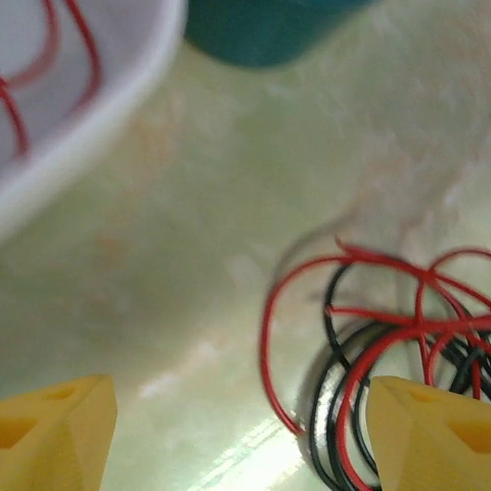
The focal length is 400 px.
Q: Is the white oval plastic tub at (87, 56) to the right of the teal bin at (247, 33) or to the left of it, in the image?
A: left
Q: Should the gripper be moved down or up in the picture so that it moves toward the white oval plastic tub at (87, 56)?
A: up
